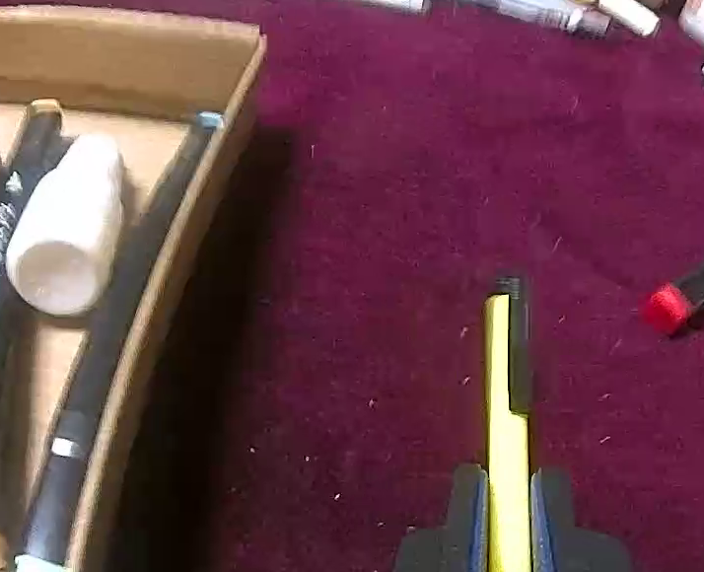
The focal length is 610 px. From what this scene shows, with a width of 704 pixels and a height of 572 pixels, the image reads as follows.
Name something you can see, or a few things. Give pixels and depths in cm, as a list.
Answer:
- cardboard tray (158,277): 11.3 cm
- white bottle (64,223): 13.1 cm

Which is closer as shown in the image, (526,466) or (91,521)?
(91,521)

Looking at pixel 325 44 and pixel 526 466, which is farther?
pixel 325 44

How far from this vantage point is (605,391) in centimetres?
15.1

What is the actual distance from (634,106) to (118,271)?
0.823 feet

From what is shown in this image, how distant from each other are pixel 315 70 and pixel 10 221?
144 millimetres

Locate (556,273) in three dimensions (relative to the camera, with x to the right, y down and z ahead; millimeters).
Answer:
(63, -4, 180)

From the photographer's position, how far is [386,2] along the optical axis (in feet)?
0.984

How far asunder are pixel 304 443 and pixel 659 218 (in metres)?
0.161

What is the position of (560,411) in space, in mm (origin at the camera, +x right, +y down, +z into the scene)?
(52, 32, 145)

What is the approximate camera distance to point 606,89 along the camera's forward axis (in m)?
0.277

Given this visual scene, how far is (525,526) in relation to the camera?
101 millimetres

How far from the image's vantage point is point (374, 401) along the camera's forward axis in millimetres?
142

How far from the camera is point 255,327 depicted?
15.3cm

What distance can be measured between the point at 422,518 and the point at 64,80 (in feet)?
0.618

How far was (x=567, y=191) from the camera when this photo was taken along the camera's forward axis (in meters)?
0.210

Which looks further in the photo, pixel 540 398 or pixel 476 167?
pixel 476 167

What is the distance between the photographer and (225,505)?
121 millimetres
